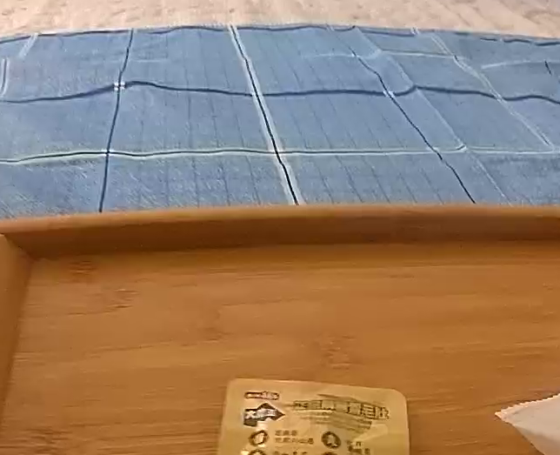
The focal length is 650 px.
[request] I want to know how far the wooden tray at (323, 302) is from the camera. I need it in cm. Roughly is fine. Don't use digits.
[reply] Twenty-eight centimetres.
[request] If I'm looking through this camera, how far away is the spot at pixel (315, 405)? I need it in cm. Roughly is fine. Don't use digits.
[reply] Twenty-two centimetres.
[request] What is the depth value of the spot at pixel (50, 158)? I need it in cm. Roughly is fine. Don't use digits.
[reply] Forty centimetres.
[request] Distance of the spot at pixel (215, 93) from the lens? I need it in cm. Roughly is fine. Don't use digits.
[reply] Fifty-one centimetres.
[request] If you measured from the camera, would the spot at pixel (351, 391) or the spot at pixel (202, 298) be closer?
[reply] The spot at pixel (351, 391).
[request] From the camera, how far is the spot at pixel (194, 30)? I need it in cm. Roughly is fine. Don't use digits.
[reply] Sixty-eight centimetres.
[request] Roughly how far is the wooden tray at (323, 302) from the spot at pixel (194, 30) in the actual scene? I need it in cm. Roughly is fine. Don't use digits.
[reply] Forty-eight centimetres.
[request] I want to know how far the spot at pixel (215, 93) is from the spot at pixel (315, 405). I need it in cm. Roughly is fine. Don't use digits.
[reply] Thirty-four centimetres.
